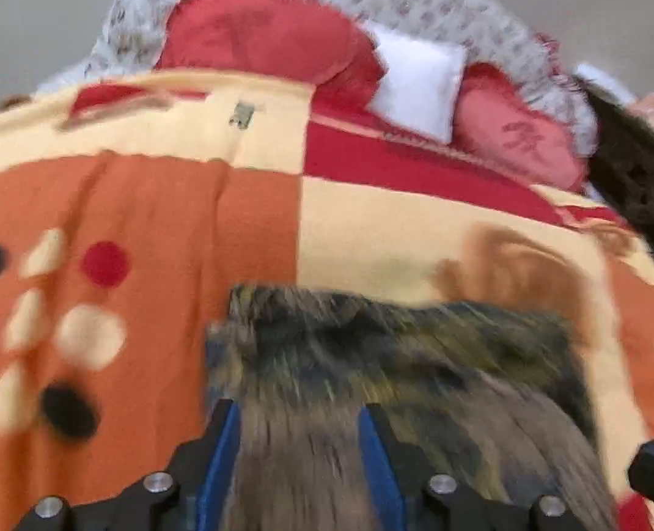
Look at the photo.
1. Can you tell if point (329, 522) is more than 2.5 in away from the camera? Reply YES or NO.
YES.
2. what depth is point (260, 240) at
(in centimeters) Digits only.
20.9
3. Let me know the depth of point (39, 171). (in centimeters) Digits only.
19.9
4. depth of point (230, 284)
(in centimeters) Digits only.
19.2
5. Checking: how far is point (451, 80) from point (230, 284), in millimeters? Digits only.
759
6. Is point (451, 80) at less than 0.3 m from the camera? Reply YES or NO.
NO.
